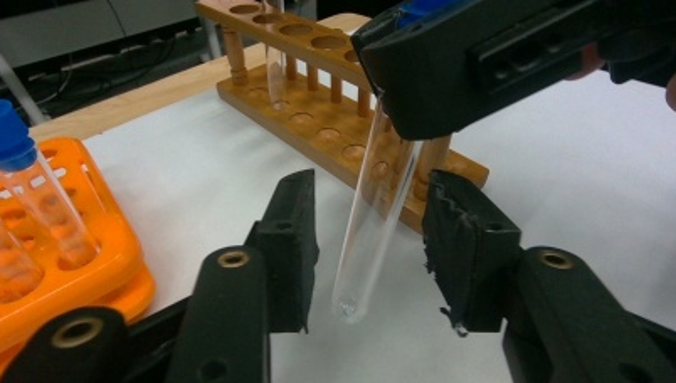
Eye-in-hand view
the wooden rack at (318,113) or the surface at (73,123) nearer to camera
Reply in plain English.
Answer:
Between the surface at (73,123) and the wooden rack at (318,113), the nearer to the camera turns out to be the wooden rack at (318,113).
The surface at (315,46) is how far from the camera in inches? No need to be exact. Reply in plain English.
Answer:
The depth at the surface at (315,46) is 9 in.
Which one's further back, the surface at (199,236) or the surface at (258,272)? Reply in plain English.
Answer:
From the camera's viewpoint, the farther of the surface at (199,236) and the surface at (258,272) is the surface at (199,236).
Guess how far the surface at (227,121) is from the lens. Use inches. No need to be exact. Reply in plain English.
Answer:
In camera coordinates, the surface at (227,121) has a depth of 12 in.
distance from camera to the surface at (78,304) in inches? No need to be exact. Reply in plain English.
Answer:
The surface at (78,304) is at a depth of 6 in.
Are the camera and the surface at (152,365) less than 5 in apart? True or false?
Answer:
True.
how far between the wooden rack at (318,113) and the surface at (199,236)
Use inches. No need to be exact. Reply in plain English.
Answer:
distance from the wooden rack at (318,113) to the surface at (199,236) is roughly 5 in
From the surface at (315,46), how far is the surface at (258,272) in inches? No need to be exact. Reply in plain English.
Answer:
distance from the surface at (315,46) to the surface at (258,272) is roughly 8 in
